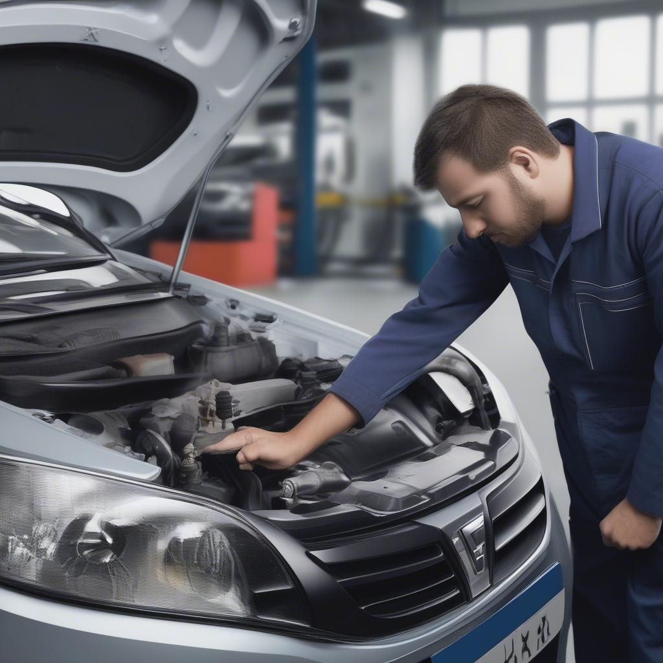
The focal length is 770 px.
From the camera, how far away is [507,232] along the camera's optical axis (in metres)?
1.22

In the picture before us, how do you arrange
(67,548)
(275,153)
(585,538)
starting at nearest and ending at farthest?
(67,548), (585,538), (275,153)

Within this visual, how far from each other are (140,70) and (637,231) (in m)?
1.09

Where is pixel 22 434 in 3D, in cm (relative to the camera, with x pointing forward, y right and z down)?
(103, -41, 14)

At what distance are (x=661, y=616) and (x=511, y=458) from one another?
1.16 feet

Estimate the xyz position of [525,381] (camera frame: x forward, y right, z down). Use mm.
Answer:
(4109, 1035, 268)

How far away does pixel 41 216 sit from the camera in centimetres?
185

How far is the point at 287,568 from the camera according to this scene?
3.28 feet

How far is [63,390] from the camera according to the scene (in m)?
1.33

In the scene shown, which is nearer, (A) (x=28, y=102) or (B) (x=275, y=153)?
(A) (x=28, y=102)

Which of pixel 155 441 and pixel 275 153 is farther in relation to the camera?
pixel 275 153

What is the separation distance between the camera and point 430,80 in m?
10.4

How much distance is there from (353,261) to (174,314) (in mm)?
8530

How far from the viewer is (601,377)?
4.26 feet

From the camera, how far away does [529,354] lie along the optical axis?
15.9 feet

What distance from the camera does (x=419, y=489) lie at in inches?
47.4

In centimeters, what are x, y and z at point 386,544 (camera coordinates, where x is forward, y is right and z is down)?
(108, 8, 30)

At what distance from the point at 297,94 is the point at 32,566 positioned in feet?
29.0

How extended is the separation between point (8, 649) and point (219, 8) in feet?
4.22

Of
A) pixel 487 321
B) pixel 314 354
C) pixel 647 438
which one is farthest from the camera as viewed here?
pixel 487 321

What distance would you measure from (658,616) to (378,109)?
987cm

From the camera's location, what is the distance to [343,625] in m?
1.01

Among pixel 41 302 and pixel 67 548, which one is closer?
pixel 67 548
